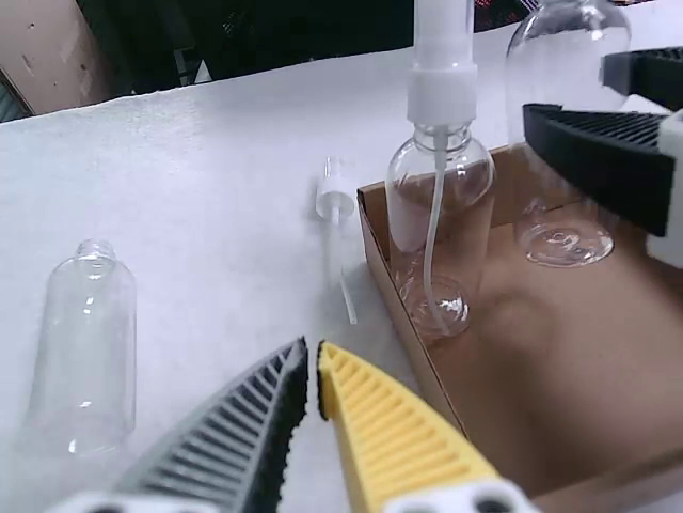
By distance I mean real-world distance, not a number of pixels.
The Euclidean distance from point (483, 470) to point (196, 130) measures 0.349 m.
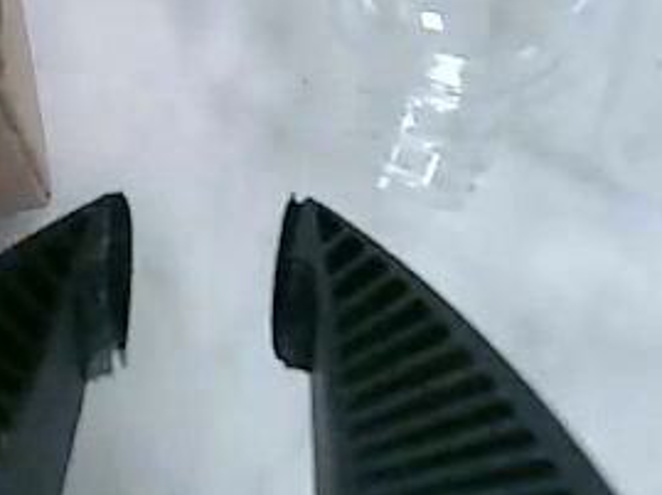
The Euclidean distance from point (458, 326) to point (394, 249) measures 0.055 m.
